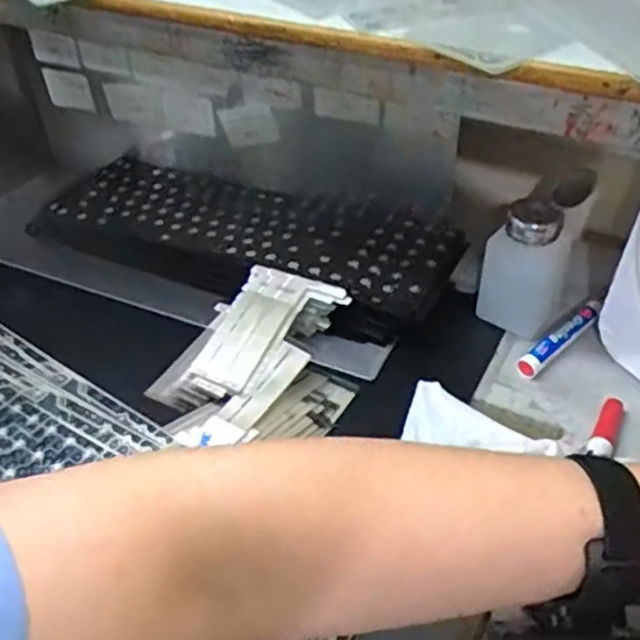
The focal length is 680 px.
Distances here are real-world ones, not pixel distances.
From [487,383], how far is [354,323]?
110 mm

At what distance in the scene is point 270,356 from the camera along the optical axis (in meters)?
0.50

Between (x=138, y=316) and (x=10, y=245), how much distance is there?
0.25 metres

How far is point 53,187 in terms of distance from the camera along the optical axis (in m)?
0.68

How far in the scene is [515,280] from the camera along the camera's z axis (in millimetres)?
539

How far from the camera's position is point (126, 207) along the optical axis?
2.107 ft

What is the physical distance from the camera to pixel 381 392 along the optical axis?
1.673ft

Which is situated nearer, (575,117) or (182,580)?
(182,580)

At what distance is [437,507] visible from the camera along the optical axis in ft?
0.91

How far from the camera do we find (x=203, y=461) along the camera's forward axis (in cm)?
27.2

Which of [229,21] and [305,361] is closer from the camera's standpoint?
[229,21]

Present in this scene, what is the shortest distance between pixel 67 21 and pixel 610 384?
1.552ft

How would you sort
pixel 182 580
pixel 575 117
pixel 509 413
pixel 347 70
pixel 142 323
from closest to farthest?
pixel 182 580 → pixel 575 117 → pixel 347 70 → pixel 509 413 → pixel 142 323

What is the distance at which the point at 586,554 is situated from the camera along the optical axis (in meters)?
0.29

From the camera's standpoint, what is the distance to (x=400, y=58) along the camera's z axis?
0.38m

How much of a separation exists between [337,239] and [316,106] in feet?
0.41

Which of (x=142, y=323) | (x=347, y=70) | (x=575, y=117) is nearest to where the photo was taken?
(x=575, y=117)

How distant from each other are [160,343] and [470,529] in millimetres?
389

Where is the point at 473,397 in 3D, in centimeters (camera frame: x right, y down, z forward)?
(11.3, 5.7, 50.4)

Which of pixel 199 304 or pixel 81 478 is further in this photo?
pixel 199 304

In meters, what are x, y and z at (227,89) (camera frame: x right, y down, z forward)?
(-0.084, -0.210, 0.625)

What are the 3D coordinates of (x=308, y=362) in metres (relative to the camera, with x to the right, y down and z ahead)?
(-0.009, 0.031, 0.500)

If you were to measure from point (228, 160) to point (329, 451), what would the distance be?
48.7 centimetres
